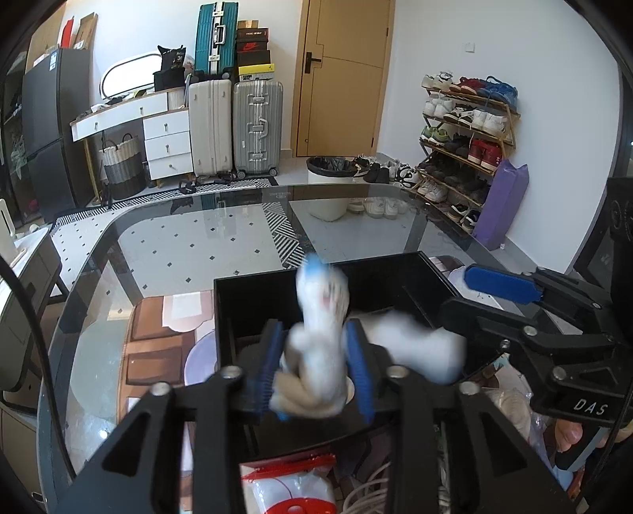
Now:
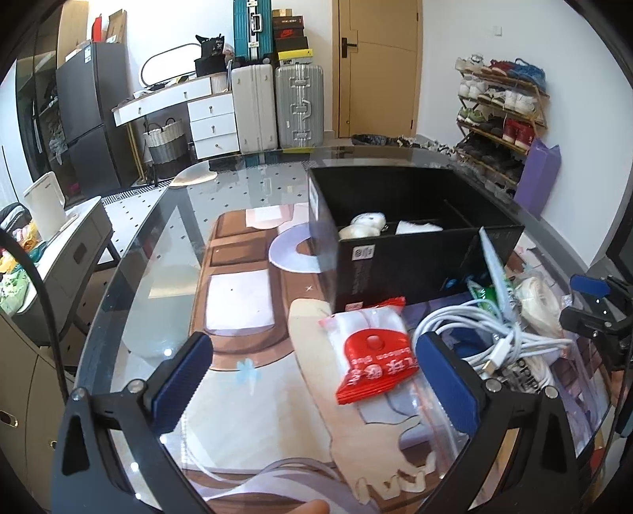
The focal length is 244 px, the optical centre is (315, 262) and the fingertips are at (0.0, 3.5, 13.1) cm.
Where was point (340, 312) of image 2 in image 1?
[255, 478]
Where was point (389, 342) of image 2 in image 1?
[313, 513]
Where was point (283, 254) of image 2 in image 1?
[200, 375]
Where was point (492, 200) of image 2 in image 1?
[455, 292]
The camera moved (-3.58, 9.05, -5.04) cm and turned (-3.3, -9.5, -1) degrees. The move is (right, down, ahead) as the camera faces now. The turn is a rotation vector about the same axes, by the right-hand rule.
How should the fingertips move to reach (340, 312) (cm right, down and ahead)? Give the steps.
Match in image 1: (255, 478)
Lens distortion: too large to triangulate
Depth by eye ≈ 17.7 cm
Right of the camera = (x - centre x) × depth / focal length = (340 - 315) × 17.7 / 244 = 1.8 cm
Down from the camera = (y - centre y) × depth / focal length = (312 - 262) × 17.7 / 244 = 3.6 cm
From the fingertips = (right, down, depth) - fingertips = (1.8, 3.6, 17.7) - (0.0, 3.5, 13.1) = (1.8, 0.1, 4.6) cm
Would the fingertips close on that exact spot? no
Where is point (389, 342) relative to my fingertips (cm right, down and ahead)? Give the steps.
Match in image 1: (313, 513)
Lens distortion: too large to triangulate
Depth by eye ≈ 14.2 cm
Right of the camera ≈ 4.7 cm
Down from the camera ≈ 5.0 cm
From the fingertips = (right, down, depth) - fingertips = (4.7, 5.0, 14.2) - (0.0, 3.5, 13.1) = (4.7, 1.5, 1.1) cm
Would the fingertips close on that exact spot? maybe
